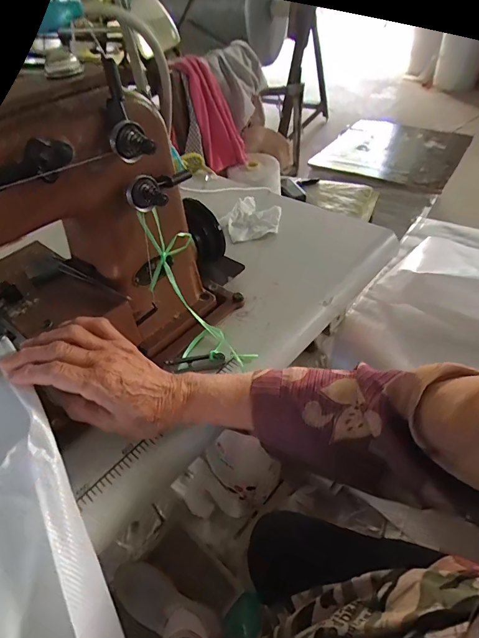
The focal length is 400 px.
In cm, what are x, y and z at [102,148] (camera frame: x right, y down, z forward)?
(-11.7, -14.6, 33.8)

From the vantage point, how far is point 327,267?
2.199ft

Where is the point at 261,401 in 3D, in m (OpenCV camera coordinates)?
(0.021, 0.077, 0.370)

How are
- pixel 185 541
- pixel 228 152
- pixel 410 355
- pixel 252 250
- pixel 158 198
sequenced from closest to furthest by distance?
pixel 158 198
pixel 252 250
pixel 410 355
pixel 185 541
pixel 228 152

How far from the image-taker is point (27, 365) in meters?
0.332

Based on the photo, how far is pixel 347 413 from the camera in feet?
1.175

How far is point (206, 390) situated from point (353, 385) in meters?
0.138

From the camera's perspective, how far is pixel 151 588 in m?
0.833

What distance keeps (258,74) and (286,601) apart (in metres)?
1.392

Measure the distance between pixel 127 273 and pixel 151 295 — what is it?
1.53 inches

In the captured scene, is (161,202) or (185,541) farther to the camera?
(185,541)

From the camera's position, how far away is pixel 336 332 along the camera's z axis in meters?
0.733

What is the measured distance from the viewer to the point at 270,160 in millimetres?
1194

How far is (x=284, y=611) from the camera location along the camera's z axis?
21.16 inches

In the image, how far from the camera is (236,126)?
1.145 metres

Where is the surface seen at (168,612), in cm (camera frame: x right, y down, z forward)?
(-13.3, 54.9, 73.9)

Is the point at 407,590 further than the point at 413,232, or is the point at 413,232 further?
the point at 413,232

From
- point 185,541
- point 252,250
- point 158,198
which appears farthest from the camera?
point 185,541

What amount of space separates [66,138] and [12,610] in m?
0.352

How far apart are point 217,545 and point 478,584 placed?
0.659 m

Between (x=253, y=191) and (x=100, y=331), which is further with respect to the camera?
(x=253, y=191)

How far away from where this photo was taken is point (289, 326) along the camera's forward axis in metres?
0.508

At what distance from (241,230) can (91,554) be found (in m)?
0.497
